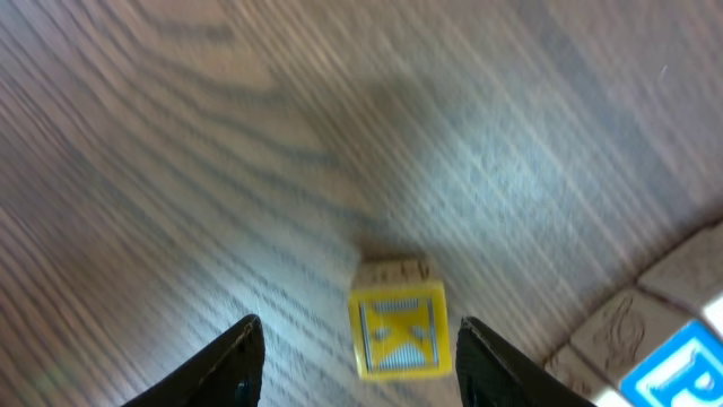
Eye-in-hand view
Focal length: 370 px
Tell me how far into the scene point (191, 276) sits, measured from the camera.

0.149 m

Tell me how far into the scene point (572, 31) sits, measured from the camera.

0.129 m

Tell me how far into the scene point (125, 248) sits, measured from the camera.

0.151 m

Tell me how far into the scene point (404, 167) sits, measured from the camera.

0.138 m

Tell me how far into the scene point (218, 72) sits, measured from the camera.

0.140 m

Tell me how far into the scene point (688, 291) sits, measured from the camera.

0.115 m

